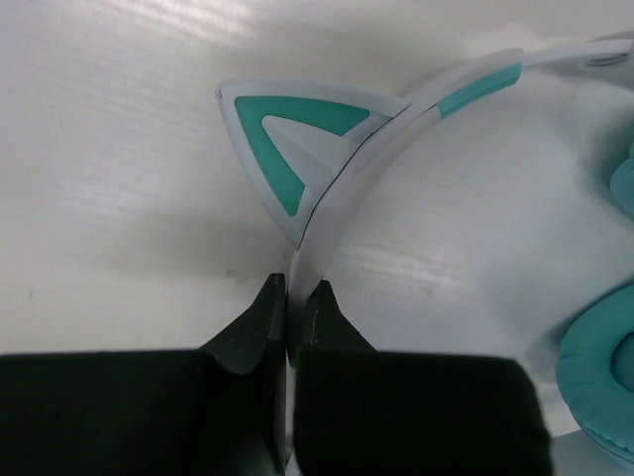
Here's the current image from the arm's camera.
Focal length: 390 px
What is the distance between the camera and the surface at x=128, y=120 in centimeters?
12.4 cm
Which sits further from the lens, the surface at x=369, y=269 or the surface at x=548, y=326?
The surface at x=548, y=326
Which is further off, the surface at x=547, y=332 or the surface at x=54, y=48?
The surface at x=547, y=332
How far off is the surface at x=324, y=290 from whoever took this picture in centimeters?
12.2 cm
